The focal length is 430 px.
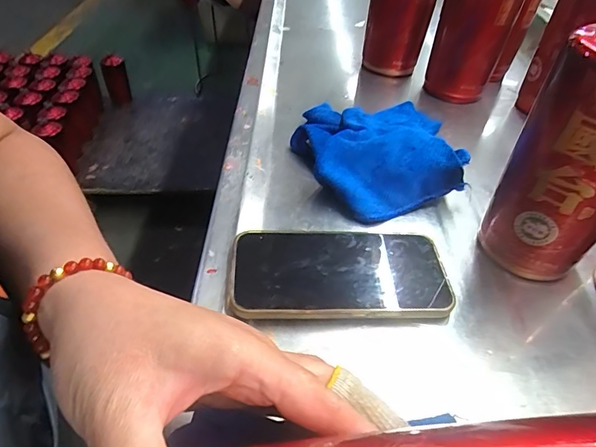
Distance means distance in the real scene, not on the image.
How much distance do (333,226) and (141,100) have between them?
57.84 inches

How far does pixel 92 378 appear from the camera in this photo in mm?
152

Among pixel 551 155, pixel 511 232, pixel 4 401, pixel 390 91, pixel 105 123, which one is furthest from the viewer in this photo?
pixel 105 123

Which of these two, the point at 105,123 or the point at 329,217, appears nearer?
the point at 329,217

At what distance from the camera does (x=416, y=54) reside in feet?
1.823

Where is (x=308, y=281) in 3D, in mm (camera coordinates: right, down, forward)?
(7, 42, 308)

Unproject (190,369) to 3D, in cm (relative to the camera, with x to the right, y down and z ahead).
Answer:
(-4.1, 5.5, 16.3)

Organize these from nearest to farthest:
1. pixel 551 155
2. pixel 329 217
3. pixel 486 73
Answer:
pixel 551 155 → pixel 329 217 → pixel 486 73

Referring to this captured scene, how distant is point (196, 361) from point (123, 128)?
1450 mm

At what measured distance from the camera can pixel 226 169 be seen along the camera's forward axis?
1.346 ft

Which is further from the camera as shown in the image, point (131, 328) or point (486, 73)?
point (486, 73)

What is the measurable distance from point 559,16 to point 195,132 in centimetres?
123.3

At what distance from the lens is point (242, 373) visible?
0.540 ft

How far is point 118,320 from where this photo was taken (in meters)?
0.166

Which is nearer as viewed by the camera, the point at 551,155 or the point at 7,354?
the point at 7,354

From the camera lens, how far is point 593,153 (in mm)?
250

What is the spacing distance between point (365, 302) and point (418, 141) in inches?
6.62

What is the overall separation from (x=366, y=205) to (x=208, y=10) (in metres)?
1.853

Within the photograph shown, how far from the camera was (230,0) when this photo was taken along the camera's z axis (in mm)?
1357

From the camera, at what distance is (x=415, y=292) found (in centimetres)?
30.8

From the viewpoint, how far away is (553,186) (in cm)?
27.6

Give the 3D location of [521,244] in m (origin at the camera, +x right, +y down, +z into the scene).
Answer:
(0.165, 0.016, 0.315)
